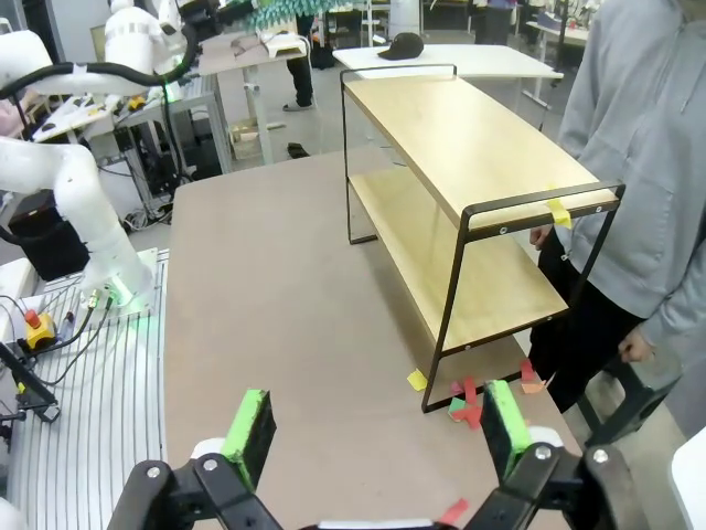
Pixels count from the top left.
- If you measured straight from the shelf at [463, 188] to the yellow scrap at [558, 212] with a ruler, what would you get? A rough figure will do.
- approx 4 in
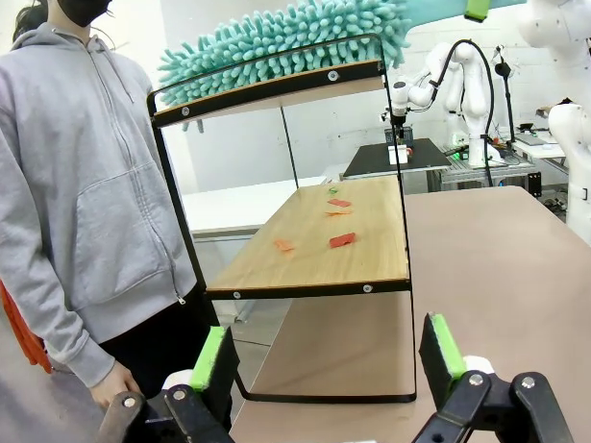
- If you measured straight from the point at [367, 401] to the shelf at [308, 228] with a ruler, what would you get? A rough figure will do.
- approx 9 in
